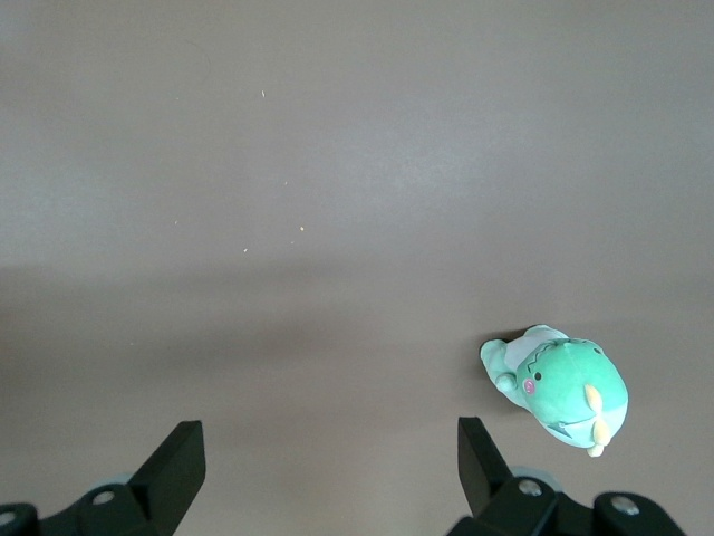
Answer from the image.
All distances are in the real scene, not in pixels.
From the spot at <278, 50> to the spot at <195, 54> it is 10.3cm.
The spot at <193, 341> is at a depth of 59.2cm.
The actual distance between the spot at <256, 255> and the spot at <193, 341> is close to 14.9cm.
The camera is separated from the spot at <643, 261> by 58.8cm.
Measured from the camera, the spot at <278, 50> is 53.8cm away.
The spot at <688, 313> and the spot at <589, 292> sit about 14.8cm from each other.
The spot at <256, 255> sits 57.6cm from the camera.
